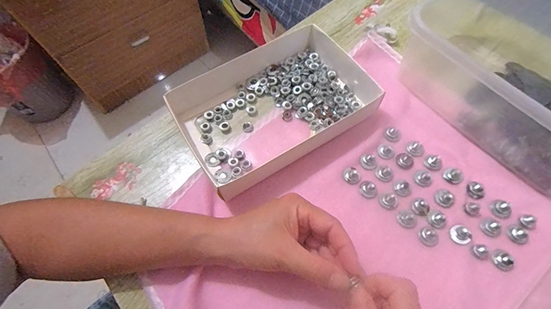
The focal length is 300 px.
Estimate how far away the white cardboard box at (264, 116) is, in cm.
35.2
